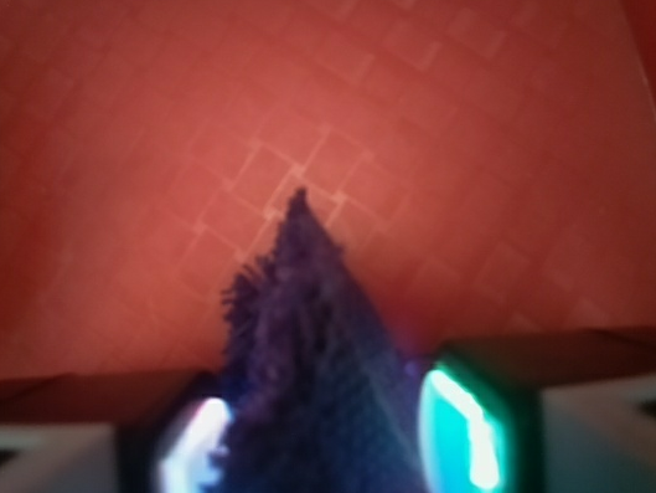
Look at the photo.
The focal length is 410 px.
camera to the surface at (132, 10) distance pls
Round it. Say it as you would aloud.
three inches
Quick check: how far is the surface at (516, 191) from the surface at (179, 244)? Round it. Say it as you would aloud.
two inches
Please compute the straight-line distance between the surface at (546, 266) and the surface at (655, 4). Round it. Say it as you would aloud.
two inches
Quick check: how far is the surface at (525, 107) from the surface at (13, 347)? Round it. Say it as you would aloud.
four inches
